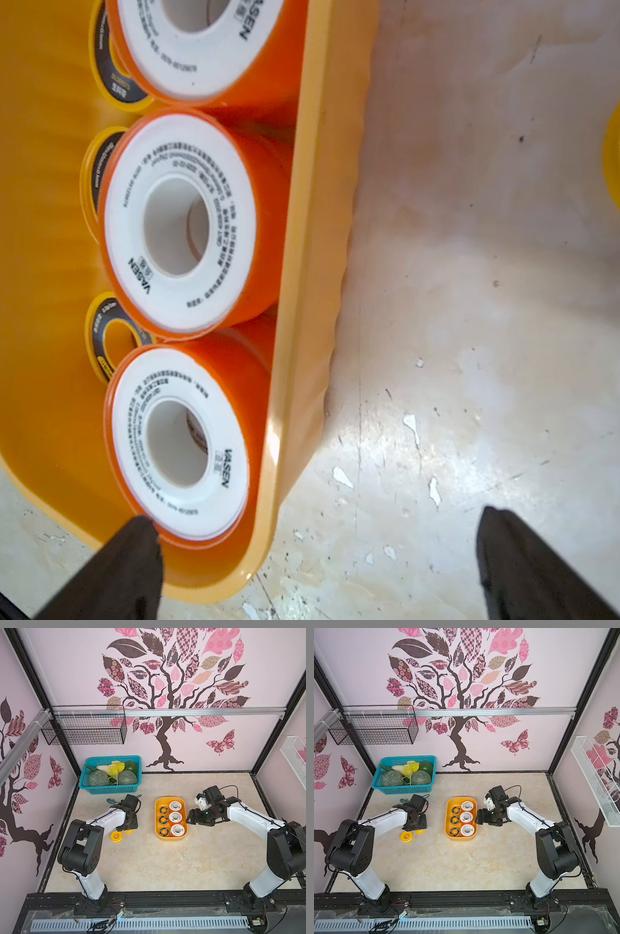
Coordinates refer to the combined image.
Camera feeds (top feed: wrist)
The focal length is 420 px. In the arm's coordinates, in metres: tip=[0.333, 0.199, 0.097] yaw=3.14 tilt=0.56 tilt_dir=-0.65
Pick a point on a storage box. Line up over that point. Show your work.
Storage box: pixel (7, 196)
Where the gripper would land: (418, 407)
Error right in the image ≈ -0.175 m
Error up in the image ≈ 0.080 m
Image right, in the arm's axes = (cos(yaw), sin(yaw)) = (cos(3.14), sin(3.14)) = (-1.000, 0.002)
Image up, in the arm's axes = (-sin(yaw), cos(yaw)) = (-0.002, -1.000)
Move = error right × image right + error up × image up = -0.175 × (-1.000, 0.002) + 0.080 × (-0.002, -1.000) = (0.175, -0.080) m
Target = tip + move = (0.333, 0.199) + (0.175, -0.080) = (0.508, 0.119) m
Length of the move = √(0.175² + (-0.080)²) = 0.192 m
Already lined up (within 0.02 m)? 0.192 ≥ 0.02, so no
